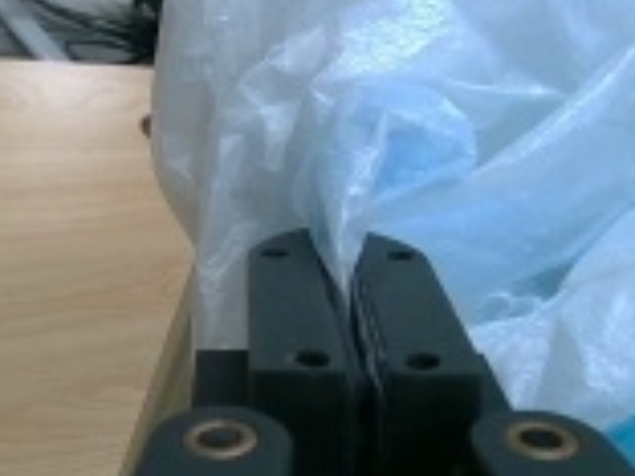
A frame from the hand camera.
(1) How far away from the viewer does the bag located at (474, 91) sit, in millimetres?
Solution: roughly 137 mm
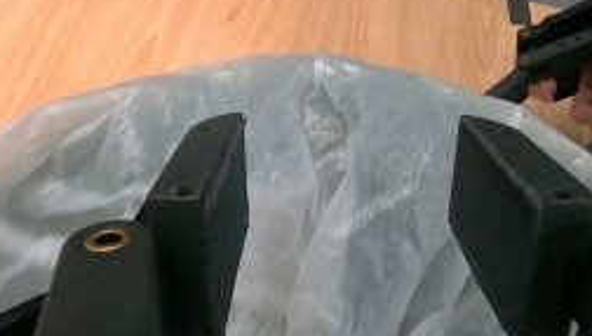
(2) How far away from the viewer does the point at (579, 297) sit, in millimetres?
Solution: roughly 77 mm
